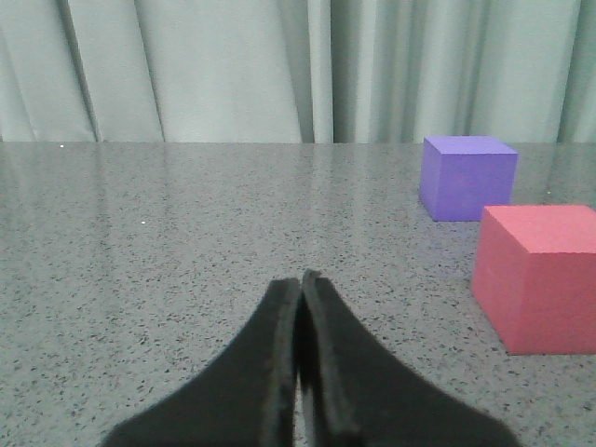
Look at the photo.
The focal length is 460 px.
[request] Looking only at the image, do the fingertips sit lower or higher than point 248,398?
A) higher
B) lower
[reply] A
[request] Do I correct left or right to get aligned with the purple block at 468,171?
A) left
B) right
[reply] B
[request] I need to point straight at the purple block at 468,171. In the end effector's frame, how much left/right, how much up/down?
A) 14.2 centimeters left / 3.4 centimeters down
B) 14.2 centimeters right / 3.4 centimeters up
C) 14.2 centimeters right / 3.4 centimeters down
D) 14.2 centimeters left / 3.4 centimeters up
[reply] C
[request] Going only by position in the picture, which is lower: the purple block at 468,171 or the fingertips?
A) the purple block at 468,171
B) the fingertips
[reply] B
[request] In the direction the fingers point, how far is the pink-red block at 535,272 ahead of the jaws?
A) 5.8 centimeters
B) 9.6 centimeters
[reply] B
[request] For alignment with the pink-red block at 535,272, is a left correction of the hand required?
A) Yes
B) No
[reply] B
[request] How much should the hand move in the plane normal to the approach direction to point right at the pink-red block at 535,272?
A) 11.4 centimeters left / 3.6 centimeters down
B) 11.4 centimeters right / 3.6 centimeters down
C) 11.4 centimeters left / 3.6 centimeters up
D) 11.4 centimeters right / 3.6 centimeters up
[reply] B
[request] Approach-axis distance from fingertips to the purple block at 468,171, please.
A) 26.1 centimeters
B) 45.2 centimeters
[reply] A
